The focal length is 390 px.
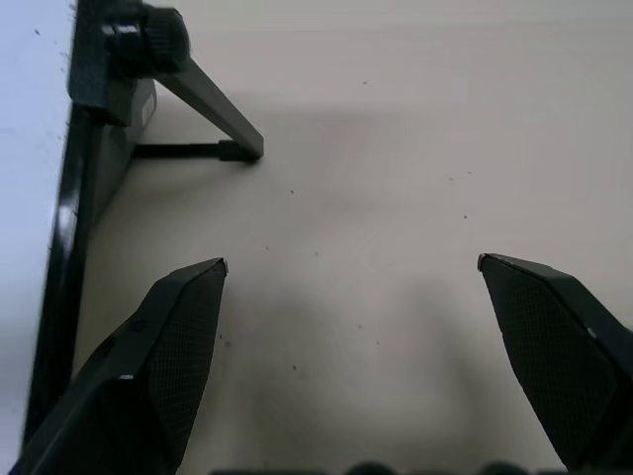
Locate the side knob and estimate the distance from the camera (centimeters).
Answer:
[149, 40], 8.8 centimeters

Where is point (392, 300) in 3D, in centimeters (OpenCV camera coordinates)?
(2.5, 2.0, 12.1)

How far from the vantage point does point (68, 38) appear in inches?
3.66

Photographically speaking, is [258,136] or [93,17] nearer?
[93,17]

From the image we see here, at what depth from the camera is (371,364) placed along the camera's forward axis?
0.111 meters

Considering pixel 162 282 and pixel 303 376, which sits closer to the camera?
pixel 162 282

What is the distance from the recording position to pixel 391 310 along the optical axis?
0.120m

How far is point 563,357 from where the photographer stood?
7.0 cm

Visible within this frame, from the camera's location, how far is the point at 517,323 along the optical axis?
0.280ft

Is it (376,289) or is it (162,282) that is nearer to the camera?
(162,282)

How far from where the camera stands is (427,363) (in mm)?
109

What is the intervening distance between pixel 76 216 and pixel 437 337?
99 mm

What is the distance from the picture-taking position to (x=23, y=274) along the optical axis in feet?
0.276

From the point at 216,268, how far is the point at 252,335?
30 millimetres

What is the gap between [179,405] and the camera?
0.232ft

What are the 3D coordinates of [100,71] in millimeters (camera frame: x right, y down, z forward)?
(-49, -39, 90)

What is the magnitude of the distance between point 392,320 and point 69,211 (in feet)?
0.296

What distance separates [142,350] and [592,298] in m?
0.081
